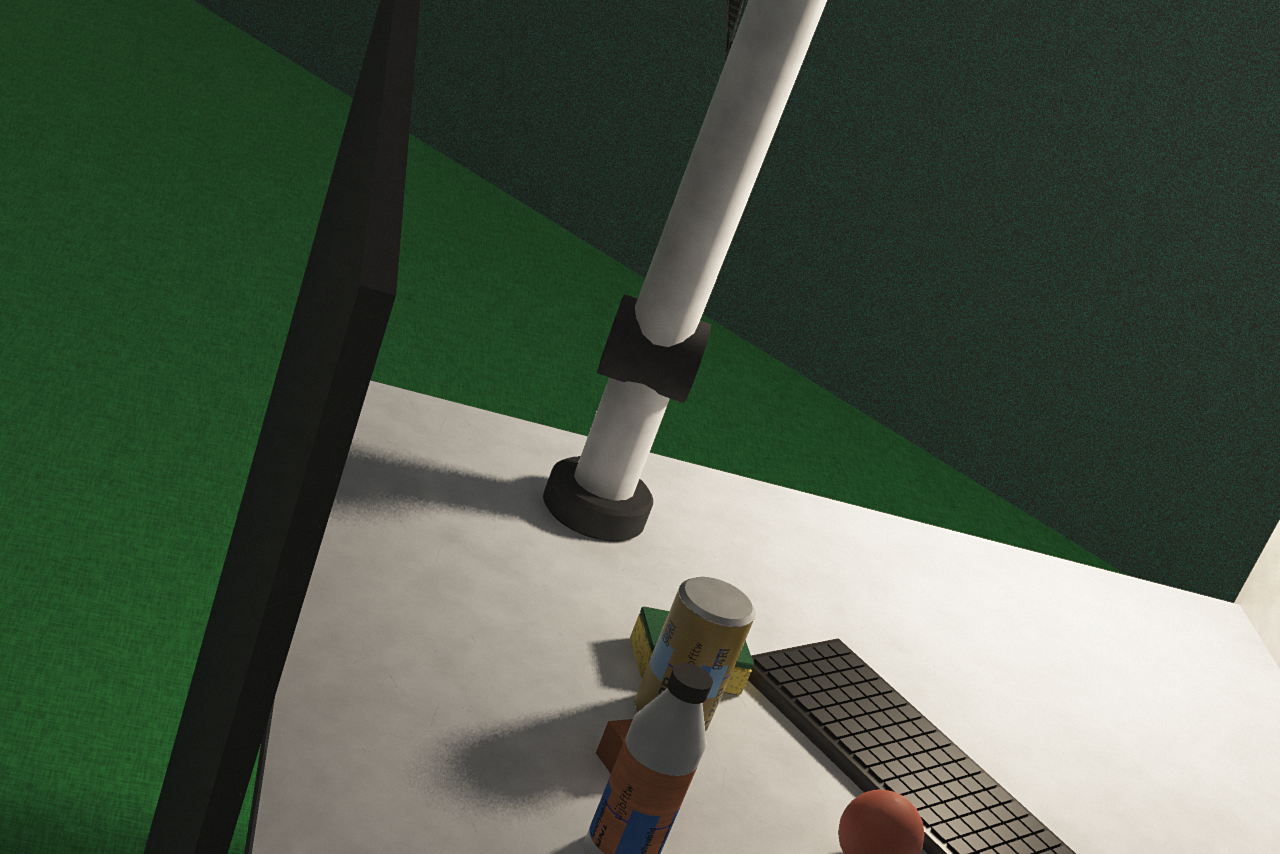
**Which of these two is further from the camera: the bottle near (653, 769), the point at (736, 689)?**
The point at (736, 689).

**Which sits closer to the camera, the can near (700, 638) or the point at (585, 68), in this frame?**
The can near (700, 638).

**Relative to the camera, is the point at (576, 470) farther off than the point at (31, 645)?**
No.

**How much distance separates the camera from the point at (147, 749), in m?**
2.52 meters.

